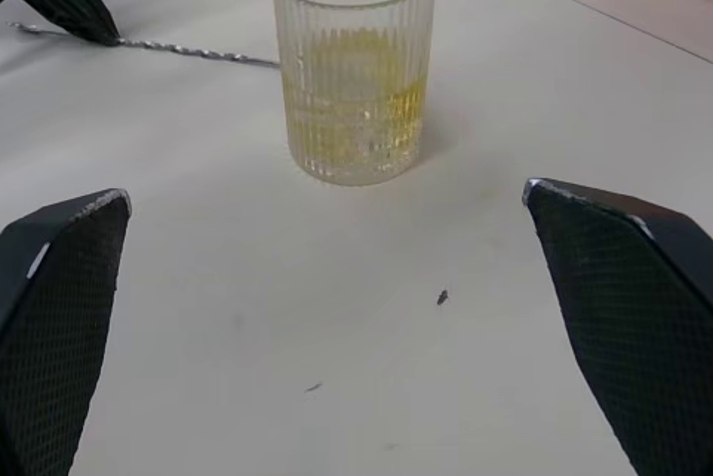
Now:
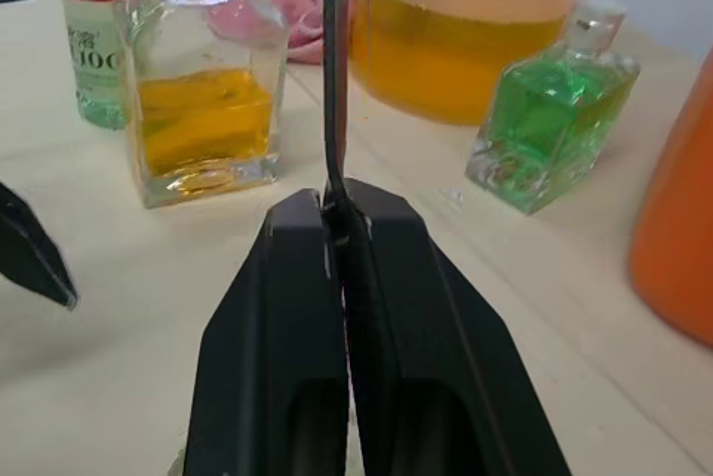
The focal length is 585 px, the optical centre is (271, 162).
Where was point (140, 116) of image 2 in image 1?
out of view
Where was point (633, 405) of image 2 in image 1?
[619, 23]
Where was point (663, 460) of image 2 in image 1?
[639, 45]
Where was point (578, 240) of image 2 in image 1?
out of view
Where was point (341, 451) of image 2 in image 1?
on the gripper
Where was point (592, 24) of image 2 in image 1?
out of view
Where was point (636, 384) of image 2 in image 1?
[622, 13]
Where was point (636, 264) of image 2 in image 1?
out of view
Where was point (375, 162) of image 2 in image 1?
out of view
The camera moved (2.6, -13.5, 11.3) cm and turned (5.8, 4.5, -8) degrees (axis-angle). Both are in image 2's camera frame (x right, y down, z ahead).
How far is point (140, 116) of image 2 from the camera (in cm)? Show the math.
Match in image 1: out of view, so can't triangulate
Estimated depth ≈ 32.9 cm
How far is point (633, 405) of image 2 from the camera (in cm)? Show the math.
Match in image 1: (619, 23)
Lens distortion: too large to triangulate
Estimated depth ≈ 27.1 cm
